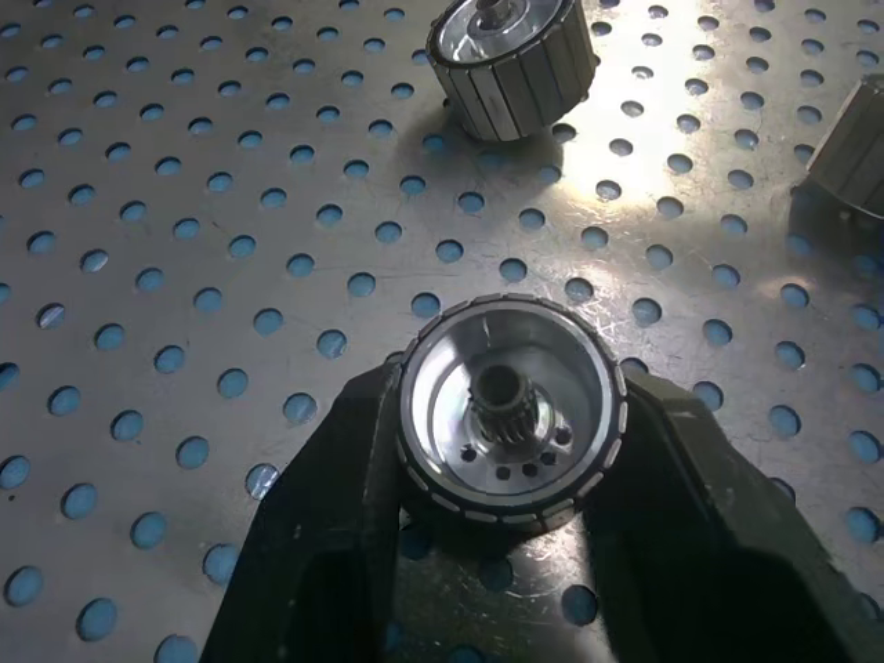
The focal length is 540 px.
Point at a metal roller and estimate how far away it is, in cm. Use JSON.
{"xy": [514, 61], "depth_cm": 11.7}
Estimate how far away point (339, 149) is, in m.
0.14
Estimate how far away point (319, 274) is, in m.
0.12
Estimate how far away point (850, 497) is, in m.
0.10
